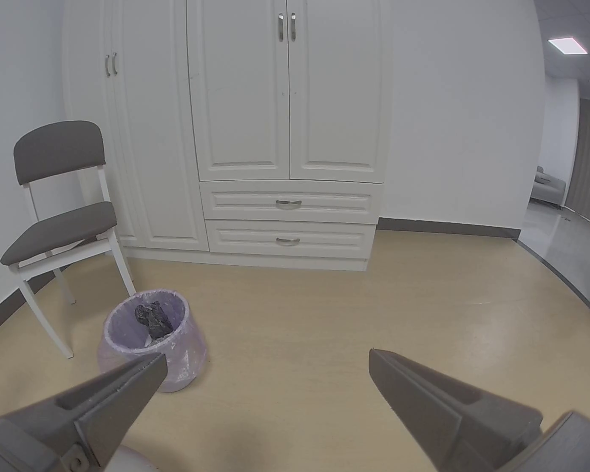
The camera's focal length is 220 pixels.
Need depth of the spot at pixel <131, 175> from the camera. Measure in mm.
It's roughly 886mm from the lens.
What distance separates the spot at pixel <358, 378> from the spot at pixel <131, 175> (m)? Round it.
~1.27m
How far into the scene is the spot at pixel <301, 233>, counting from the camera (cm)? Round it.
Approximately 101cm.
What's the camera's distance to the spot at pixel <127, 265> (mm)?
It's 886mm away.
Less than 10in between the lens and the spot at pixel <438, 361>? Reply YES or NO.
NO
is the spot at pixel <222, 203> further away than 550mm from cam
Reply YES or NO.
YES
